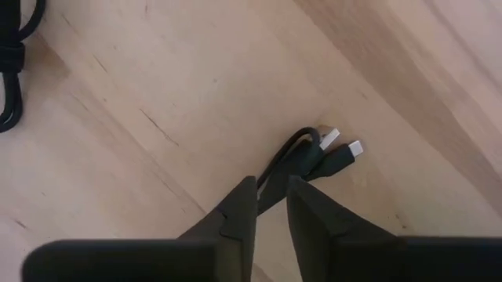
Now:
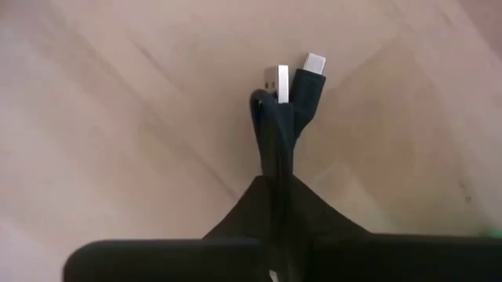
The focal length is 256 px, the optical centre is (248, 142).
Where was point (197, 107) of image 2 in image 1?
[188, 158]
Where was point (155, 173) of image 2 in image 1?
[155, 209]
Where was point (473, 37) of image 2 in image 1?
[384, 107]
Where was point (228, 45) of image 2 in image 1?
[210, 114]
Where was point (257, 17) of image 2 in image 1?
[230, 96]
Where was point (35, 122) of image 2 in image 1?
[67, 170]
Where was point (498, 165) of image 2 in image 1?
[422, 200]
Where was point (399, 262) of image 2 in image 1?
on the gripper
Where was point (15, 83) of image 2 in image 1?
[57, 142]
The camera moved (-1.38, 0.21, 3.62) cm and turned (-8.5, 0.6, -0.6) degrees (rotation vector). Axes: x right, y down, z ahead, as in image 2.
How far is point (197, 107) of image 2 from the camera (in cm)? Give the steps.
Same point in image 1: (188, 158)
Lens distortion: small
Without the rotation = (188, 158) rotated by (8.5, -0.6, 0.6) degrees = (185, 119)
Shift in x = 185 - 197 = -12 px
Pixels from centre = 185 - 248 = -63 px
Depth = (focal length * move right - pixels from centre * move ahead) / shift = (256 * (-1.38) - (-63) * 3.62) / (-12) = (-353.28 - (-228.06)) / (-12) = -125.22 / (-12) = 10.4 cm
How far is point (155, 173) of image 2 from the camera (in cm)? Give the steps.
Same point in image 1: (155, 209)
Lens distortion: small
Without the rotation = (155, 209) rotated by (8.5, -0.6, 0.6) degrees = (154, 169)
Shift in y = 169 - 173 = -4 px, too small to triangulate
Estimated depth ≈ 11.4 cm
